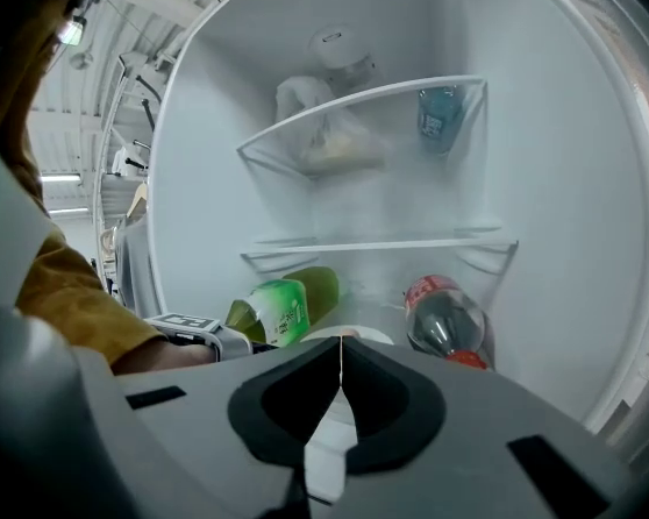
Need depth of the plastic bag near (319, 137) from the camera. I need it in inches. 14.5 in
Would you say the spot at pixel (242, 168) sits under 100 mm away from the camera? no
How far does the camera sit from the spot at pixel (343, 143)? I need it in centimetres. 35.4 cm
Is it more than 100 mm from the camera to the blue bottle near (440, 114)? yes
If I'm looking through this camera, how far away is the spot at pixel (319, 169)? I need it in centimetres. 44.5 cm
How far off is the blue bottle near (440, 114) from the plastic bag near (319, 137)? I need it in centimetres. 26.6 cm
